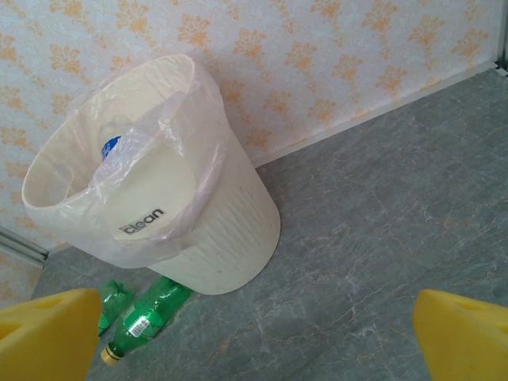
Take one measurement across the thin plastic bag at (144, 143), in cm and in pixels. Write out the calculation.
Physical size: about 24.7 cm
Endpoints: (80, 249), (195, 62)
Size in the image = sqrt((195 - 80)^2 + (249 - 62)^2) = 220 px
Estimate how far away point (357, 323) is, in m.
0.40
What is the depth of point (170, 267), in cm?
42.2
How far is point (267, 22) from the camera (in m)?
0.51
